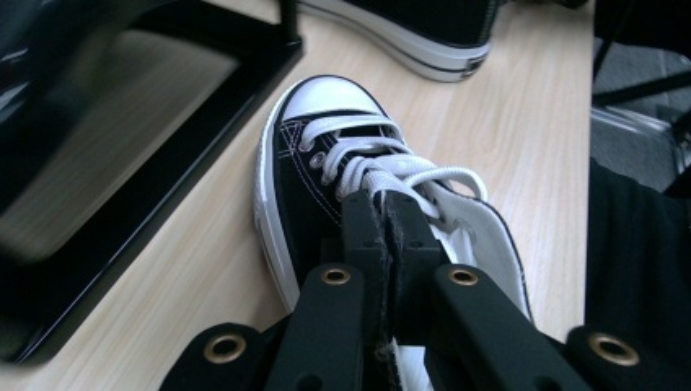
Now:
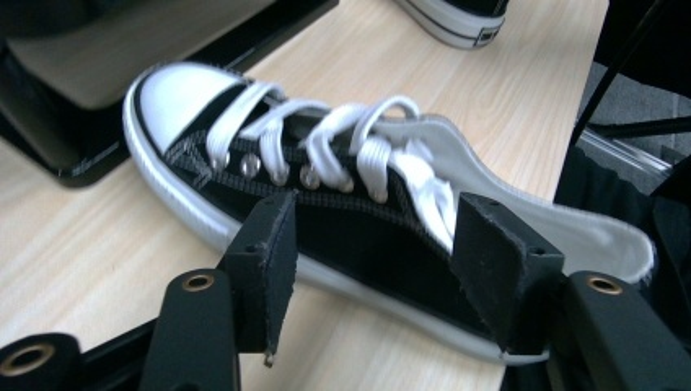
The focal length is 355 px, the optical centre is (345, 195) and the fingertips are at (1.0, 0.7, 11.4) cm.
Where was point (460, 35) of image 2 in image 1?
[446, 69]
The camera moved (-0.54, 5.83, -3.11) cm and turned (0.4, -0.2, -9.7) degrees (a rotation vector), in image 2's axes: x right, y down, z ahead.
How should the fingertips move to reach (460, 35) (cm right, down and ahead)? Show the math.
In image 1: (446, 69)
Lens distortion: small
Corrected for the turn = (446, 69) rotated by (-0.4, 0.2, 9.7) degrees = (467, 91)
Parallax in y = 91 - 35 = 56 px
Pixels from centre = 91 - 195 = -104 px
Depth = (focal length * move down - pixels from centre * move ahead) / parallax = (355 * 5.83 - (-104) * (-3.11)) / 56 = (2069.65 - 323.44) / 56 = 1746.21 / 56 = 31.2 cm
Right of the camera ≈ 10.2 cm
Down from the camera ≈ -14.3 cm
Offset = (right, down, depth) - fingertips = (10.2, -14.3, 31.2) - (1.0, 0.7, 11.4) = (9.2, -15.0, 19.8) cm
Between the fingers? no
